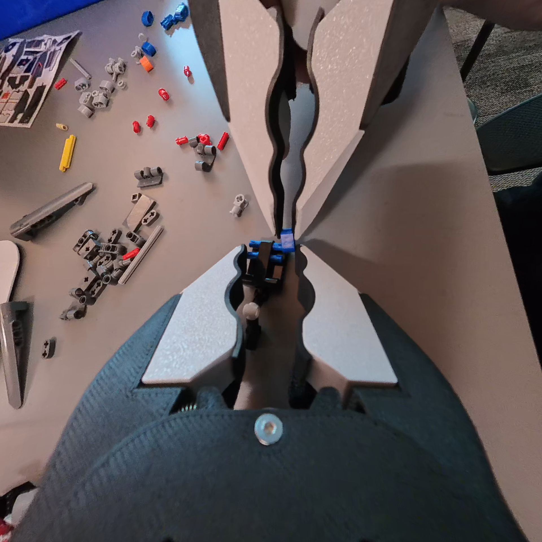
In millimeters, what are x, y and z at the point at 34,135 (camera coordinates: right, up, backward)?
(-282, 162, -271)

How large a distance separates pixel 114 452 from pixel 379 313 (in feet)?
0.275

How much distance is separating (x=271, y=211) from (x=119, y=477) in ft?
0.377

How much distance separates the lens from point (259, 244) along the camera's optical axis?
14.9 centimetres

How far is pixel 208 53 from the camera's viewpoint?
9.7 cm

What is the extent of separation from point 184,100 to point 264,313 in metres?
0.221

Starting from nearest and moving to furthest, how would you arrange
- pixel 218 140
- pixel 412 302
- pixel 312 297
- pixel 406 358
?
pixel 406 358 → pixel 312 297 → pixel 412 302 → pixel 218 140

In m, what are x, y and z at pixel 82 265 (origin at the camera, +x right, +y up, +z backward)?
(-0.166, 0.005, -0.201)

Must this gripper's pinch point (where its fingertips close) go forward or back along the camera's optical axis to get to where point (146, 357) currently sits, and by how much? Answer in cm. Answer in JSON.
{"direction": "back", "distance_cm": 8.3}

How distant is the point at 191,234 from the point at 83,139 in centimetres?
19.0

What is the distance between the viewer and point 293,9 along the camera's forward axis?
0.094m

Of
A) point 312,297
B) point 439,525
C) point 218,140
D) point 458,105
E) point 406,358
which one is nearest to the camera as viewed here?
point 439,525

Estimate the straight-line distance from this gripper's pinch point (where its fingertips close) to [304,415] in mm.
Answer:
111

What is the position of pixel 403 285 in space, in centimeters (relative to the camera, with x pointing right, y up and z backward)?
(7.8, -0.8, -13.4)

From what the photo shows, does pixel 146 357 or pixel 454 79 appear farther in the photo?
pixel 454 79

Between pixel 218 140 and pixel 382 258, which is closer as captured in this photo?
pixel 382 258

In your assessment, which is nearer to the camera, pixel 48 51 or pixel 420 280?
pixel 420 280

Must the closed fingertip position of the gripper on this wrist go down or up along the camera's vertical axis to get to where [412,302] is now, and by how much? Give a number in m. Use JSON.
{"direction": "down", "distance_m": 0.034}

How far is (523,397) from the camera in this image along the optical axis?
0.357ft

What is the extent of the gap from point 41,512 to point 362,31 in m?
0.155

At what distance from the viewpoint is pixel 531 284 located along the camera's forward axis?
0.177 m

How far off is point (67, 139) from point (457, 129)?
0.358 m

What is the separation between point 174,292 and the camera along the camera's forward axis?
0.171m

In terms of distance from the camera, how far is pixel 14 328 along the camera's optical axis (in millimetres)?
189

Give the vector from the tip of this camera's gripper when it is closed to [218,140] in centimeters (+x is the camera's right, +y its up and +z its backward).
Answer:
(-4.6, 9.8, -4.6)

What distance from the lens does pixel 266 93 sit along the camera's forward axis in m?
0.098

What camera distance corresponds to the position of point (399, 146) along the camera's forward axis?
0.155 m
